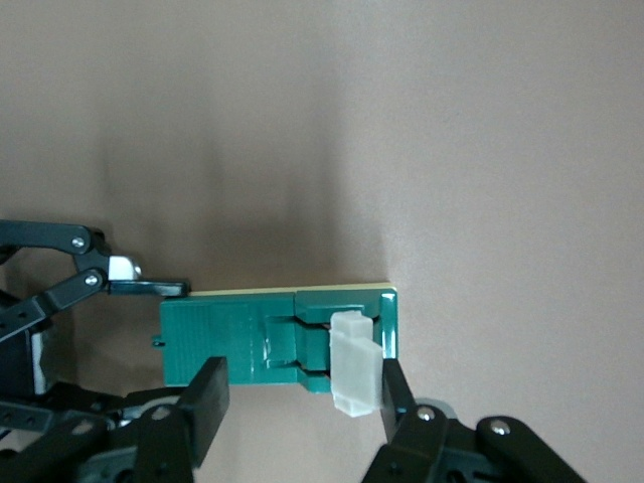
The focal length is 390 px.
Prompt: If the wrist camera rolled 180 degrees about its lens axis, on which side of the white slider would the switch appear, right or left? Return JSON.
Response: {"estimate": "right"}

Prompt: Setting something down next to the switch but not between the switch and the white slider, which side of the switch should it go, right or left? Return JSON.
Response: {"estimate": "left"}

